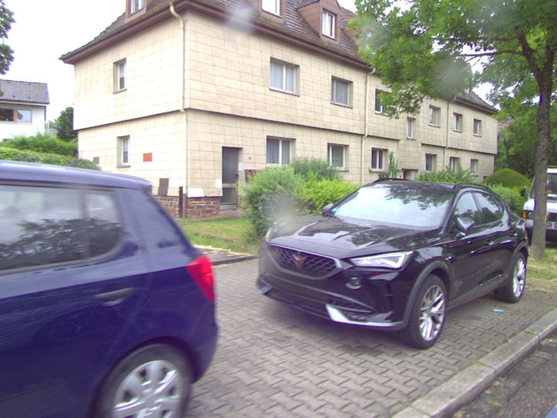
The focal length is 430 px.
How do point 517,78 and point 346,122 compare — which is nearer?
point 517,78

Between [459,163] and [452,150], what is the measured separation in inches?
72.3

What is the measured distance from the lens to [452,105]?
26.9 m

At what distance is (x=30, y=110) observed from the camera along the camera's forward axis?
3627cm

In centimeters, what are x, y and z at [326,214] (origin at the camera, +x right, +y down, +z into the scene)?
(59, 7, 555)

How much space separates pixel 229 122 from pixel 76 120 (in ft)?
26.0

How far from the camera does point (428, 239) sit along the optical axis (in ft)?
13.3

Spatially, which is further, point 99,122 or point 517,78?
point 99,122

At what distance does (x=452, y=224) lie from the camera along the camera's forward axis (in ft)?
15.4

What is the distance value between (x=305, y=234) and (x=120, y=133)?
12598mm

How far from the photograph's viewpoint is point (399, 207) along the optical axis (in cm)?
538

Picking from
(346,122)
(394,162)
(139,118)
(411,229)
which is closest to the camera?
(411,229)

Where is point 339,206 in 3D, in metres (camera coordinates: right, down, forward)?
(0.75, -0.03, 5.54)

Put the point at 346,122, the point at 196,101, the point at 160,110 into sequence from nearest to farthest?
the point at 196,101 → the point at 160,110 → the point at 346,122

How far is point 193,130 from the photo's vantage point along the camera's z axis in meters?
12.5

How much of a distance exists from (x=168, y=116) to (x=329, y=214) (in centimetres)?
911

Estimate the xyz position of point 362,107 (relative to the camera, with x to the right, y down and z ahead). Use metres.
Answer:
(3.62, -4.31, 19.33)

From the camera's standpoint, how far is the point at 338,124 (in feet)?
59.1

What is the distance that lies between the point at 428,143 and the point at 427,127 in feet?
3.48

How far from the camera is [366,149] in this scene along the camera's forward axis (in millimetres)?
20084

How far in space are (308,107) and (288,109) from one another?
3.86 feet

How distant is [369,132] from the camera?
784 inches

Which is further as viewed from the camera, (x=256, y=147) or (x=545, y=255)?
(x=256, y=147)
